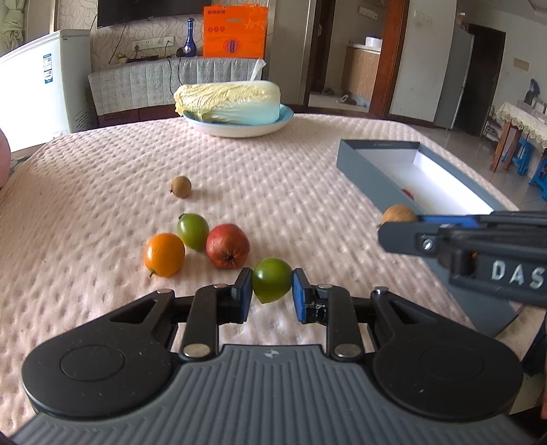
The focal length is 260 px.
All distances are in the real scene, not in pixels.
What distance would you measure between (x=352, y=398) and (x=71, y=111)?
6.157 feet

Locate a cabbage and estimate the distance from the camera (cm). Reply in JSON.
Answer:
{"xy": [229, 99], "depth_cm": 40.0}

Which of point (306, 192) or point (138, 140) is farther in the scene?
point (138, 140)

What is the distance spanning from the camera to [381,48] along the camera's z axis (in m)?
2.160

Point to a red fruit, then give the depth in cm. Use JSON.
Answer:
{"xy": [228, 246], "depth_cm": 18.3}

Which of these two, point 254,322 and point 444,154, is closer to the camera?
point 254,322

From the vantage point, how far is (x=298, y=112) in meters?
2.181

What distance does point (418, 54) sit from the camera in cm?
202.6

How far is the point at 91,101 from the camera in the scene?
4.705ft

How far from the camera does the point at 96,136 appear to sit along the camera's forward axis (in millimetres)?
394

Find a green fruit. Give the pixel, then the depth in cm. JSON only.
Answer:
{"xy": [272, 279], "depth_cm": 14.4}

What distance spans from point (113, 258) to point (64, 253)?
2.37 inches

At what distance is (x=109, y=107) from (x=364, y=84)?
2833 millimetres

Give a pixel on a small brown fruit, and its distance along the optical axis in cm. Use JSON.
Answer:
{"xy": [181, 186], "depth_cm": 25.7}

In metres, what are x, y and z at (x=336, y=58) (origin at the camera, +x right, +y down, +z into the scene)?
(0.903, -2.196, 3.035)

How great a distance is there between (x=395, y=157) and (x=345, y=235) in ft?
0.715

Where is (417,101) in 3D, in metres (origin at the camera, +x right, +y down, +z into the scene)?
(1.697, -1.320, 2.425)

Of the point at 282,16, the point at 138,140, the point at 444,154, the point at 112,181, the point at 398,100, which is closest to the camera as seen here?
the point at 112,181

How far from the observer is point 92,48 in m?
1.321

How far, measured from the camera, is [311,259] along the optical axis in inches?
8.40

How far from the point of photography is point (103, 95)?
4.344 feet
